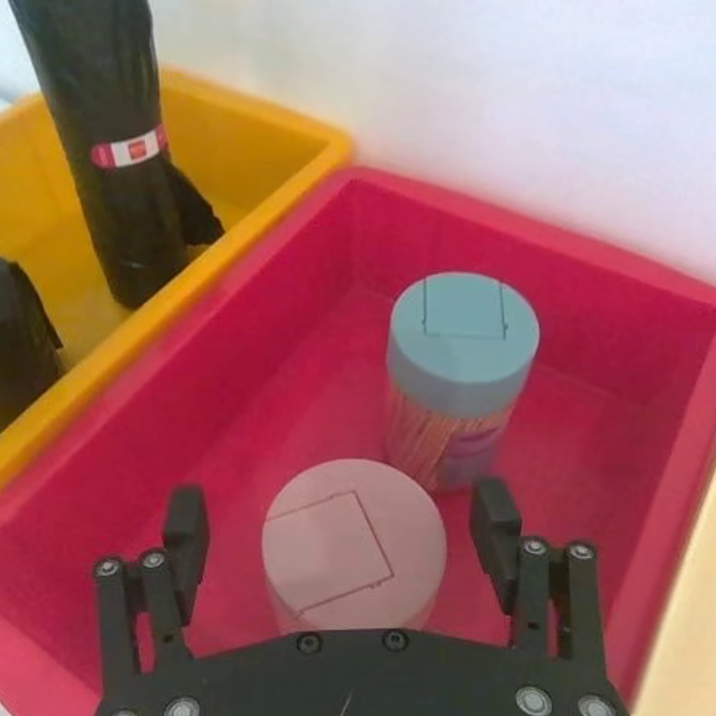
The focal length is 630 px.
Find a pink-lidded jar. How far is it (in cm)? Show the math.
Position in the image: (351, 550)
Edges: (262, 544), (445, 544)
Size in pixels = 445 - 262 = 183 px
Actual size ≈ 4.8 cm
Depth = focal length * actual size / size in pixels = 630 * 4.8 / 183 = 16.5 cm
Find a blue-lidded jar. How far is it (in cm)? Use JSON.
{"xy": [458, 367], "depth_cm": 19.7}
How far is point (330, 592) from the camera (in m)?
0.156
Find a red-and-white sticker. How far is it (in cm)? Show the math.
Position in the image: (112, 150)
Edges: (93, 161), (166, 139)
Size in pixels = sqrt((166 - 93)^2 + (161 - 139)^2) = 76 px
Actual size ≈ 3.2 cm
Depth = focal length * actual size / size in pixels = 630 * 3.2 / 76 = 26.5 cm
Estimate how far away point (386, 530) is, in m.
0.165
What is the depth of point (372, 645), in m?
0.110
